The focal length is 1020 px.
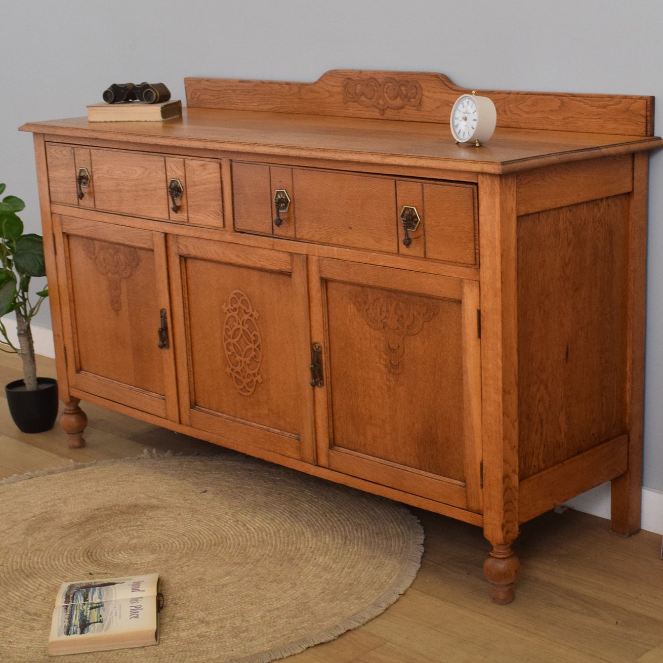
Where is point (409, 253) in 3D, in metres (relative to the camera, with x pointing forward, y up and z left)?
(2.14, 0.16, -0.16)

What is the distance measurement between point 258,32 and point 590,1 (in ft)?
3.80

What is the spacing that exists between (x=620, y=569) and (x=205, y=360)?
1.16 m

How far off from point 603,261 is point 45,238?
5.46ft

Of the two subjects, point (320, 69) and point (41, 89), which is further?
point (41, 89)

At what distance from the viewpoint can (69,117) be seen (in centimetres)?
384

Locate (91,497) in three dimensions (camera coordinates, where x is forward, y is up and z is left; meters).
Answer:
(2.81, -0.45, 0.66)

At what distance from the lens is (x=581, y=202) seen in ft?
7.06

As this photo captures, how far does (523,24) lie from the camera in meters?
2.44

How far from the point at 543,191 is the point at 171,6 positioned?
180cm

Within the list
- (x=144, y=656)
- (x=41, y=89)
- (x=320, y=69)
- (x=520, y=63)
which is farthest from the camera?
(x=41, y=89)

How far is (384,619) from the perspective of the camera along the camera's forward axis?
2156mm

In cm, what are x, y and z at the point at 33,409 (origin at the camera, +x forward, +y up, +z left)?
(331, -25, 96)

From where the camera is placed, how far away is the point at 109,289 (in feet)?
9.58

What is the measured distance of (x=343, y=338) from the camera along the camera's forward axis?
235 cm

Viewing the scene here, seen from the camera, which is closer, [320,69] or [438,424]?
[438,424]

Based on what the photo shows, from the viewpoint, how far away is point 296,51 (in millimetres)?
3016

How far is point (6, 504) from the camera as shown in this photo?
2.78 metres

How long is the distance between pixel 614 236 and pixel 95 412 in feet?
6.42

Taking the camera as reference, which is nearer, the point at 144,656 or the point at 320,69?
the point at 144,656

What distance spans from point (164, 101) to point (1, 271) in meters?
0.75

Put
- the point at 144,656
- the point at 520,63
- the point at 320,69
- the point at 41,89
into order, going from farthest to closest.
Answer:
the point at 41,89 > the point at 320,69 > the point at 520,63 > the point at 144,656

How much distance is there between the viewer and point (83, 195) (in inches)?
114
